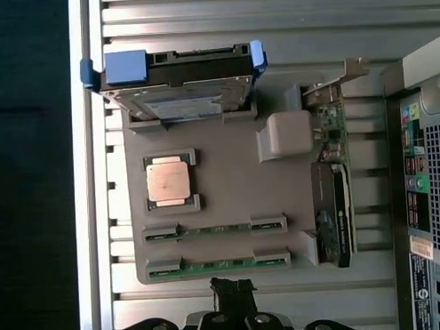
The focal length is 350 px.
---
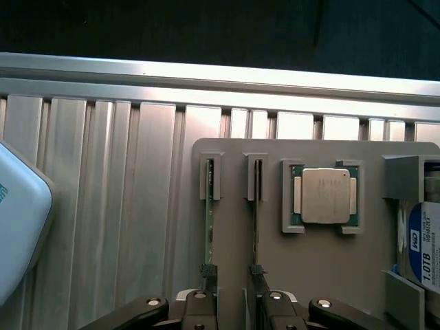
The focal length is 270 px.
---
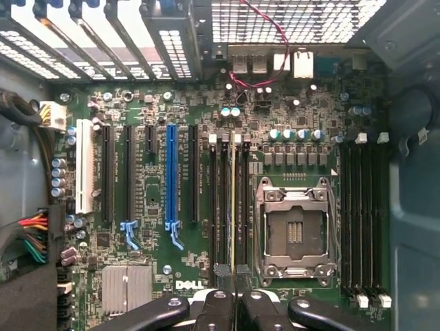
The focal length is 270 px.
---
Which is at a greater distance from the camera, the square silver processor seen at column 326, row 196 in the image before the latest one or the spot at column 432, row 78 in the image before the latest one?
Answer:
Between the square silver processor seen at column 326, row 196 in the image before the latest one and the spot at column 432, row 78 in the image before the latest one, the greater distance from the camera belongs to the spot at column 432, row 78 in the image before the latest one.
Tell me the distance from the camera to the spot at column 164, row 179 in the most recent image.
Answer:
The spot at column 164, row 179 in the most recent image lies at roughly 261 mm from the camera.
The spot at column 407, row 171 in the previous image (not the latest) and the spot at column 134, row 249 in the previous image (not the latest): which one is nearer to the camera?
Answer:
The nearer to the camera, of the spot at column 407, row 171 in the previous image (not the latest) and the spot at column 134, row 249 in the previous image (not the latest), is the spot at column 407, row 171 in the previous image (not the latest).
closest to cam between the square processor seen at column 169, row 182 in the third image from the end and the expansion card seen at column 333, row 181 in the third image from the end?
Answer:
From the camera's viewpoint, the closer of the square processor seen at column 169, row 182 in the third image from the end and the expansion card seen at column 333, row 181 in the third image from the end is the expansion card.
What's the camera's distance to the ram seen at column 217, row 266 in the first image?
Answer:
By my estimate, the ram seen at column 217, row 266 in the first image is 356 mm from the camera.
